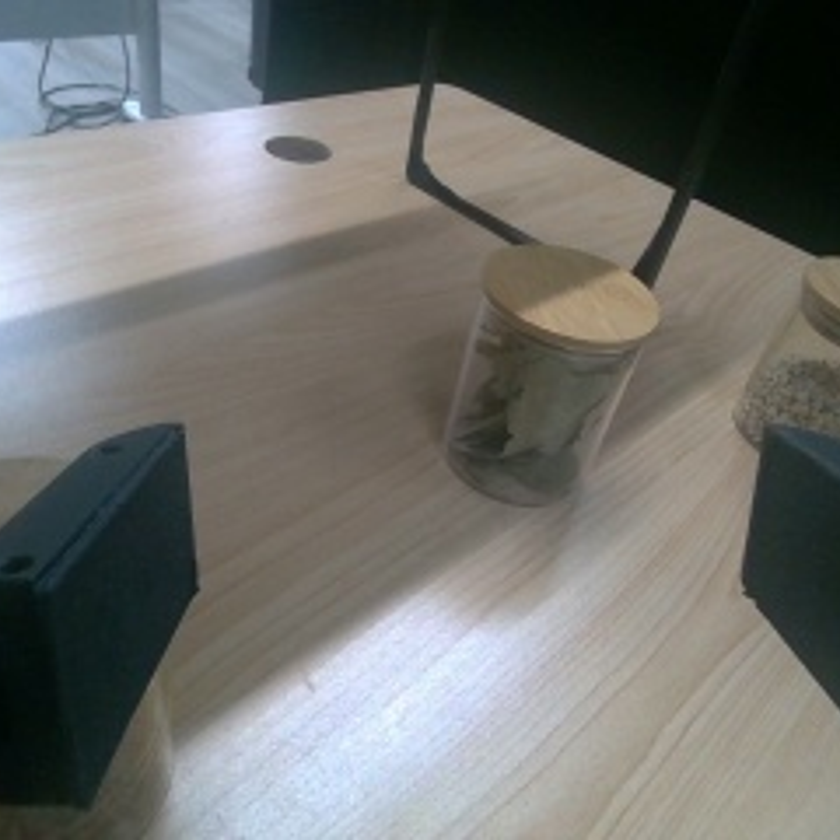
the jar at pixel (568, 309) major axis length (metres) ... 0.101
the jar at pixel (568, 309) width across (metres) ... 0.058
the jar at pixel (568, 309) depth value (metres) ... 0.268
